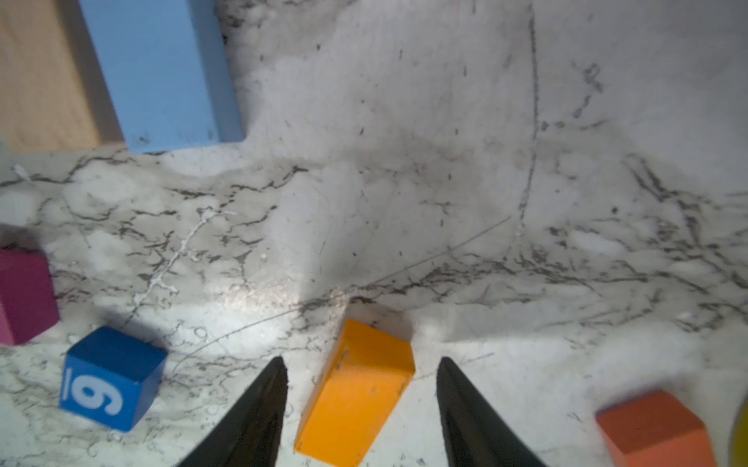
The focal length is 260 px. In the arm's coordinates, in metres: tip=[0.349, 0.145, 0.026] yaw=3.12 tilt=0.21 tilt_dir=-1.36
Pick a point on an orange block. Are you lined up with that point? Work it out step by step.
Orange block: at (370, 368)
Going straight down, the gripper lands at: (360, 374)
Error right in the image ~ 0.003 m
Error up in the image ~ 0.003 m
Image right, in the arm's axes = (cos(yaw), sin(yaw)) = (cos(3.12), sin(3.12)) = (-1.000, 0.022)
Image up, in the arm's axes = (-sin(yaw), cos(yaw)) = (-0.022, -1.000)
Move = error right * image right + error up * image up = 0.003 * (-1.000, 0.022) + 0.003 * (-0.022, -1.000) = (-0.003, -0.003) m
New position = tip + move = (0.349, 0.145) + (-0.003, -0.003) = (0.346, 0.142) m
Length of the move = sqrt((-0.003)**2 + (-0.003)**2) = 0.004 m
Lined up (within 0.02 m)? 0.004 < 0.02, so yes
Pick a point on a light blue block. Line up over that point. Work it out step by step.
Light blue block: at (157, 39)
Going straight down, the gripper lands at: (360, 374)
Error right in the image ~ -0.051 m
Error up in the image ~ 0.099 m
Image right, in the arm's axes = (cos(yaw), sin(yaw)) = (cos(3.12), sin(3.12)) = (-1.000, 0.022)
Image up, in the arm's axes = (-sin(yaw), cos(yaw)) = (-0.022, -1.000)
Move = error right * image right + error up * image up = -0.051 * (-1.000, 0.022) + 0.099 * (-0.022, -1.000) = (0.049, -0.100) m
New position = tip + move = (0.349, 0.145) + (0.049, -0.100) = (0.398, 0.045) m
Length of the move = sqrt(0.049**2 + (-0.100)**2) = 0.111 m
Already lined up (within 0.02 m)? 0.111 >= 0.02, so no
